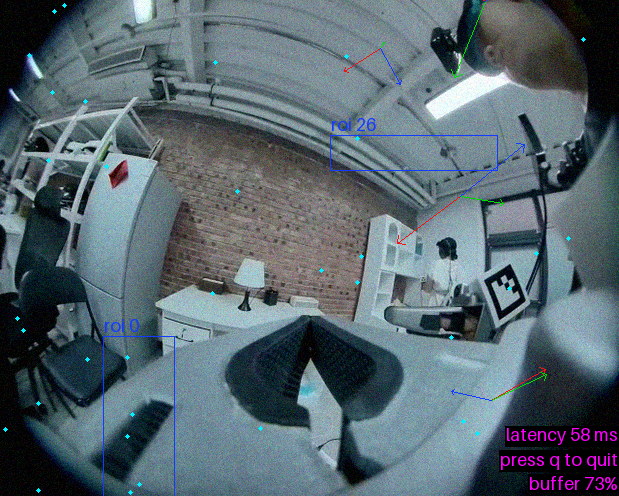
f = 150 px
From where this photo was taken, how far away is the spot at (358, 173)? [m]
1.89 metres

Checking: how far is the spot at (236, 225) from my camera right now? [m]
1.28 metres

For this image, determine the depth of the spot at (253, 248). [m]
1.33 metres

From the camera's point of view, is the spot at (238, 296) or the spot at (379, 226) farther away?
the spot at (379, 226)

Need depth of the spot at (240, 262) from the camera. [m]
1.28 metres

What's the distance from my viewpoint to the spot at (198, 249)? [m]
1.14 metres

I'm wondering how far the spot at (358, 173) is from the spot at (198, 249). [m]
2.13 metres

